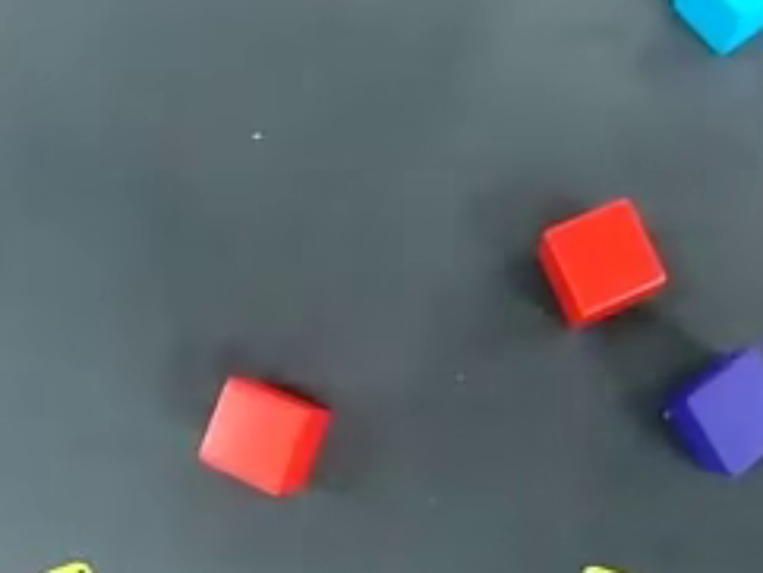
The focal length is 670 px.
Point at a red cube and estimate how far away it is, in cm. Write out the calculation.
Location: (260, 432)
Opposite edges: (246, 486), (281, 392)
Span in the image = √((281 − 246)² + (486 − 392)²) = 100 px
Actual span ≈ 3.3 cm
Depth = focal length × actual span ÷ span in the image = 670 × 3.3 ÷ 100 = 22.1 cm
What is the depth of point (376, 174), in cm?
24.2
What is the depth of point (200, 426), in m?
0.246
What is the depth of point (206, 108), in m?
0.263
